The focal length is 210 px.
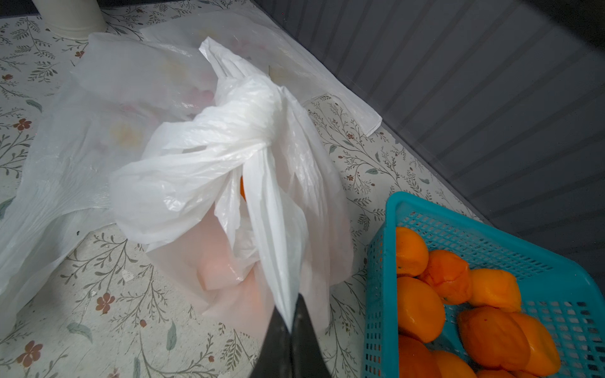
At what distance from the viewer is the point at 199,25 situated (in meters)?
0.505

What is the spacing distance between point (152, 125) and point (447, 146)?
602mm

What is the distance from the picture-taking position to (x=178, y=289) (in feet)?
0.829

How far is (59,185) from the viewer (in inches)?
10.85

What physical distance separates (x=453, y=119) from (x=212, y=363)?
57.9 cm

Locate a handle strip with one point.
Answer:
[271,229]

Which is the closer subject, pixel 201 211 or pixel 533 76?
pixel 201 211

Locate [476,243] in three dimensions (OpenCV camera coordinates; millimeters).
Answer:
(274, 80, 316)

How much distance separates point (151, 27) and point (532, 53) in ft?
2.333

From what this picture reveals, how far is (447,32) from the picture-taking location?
0.396 metres

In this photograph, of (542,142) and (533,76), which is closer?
(533,76)

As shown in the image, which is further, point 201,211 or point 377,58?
point 377,58

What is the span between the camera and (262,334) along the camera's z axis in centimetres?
26.3

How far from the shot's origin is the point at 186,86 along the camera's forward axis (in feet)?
1.351

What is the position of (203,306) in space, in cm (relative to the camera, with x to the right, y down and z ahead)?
(-10.6, 13.3, 25.1)

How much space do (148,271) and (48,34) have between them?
46.0 cm

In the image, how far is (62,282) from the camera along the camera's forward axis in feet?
0.780

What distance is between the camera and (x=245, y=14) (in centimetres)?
58.1
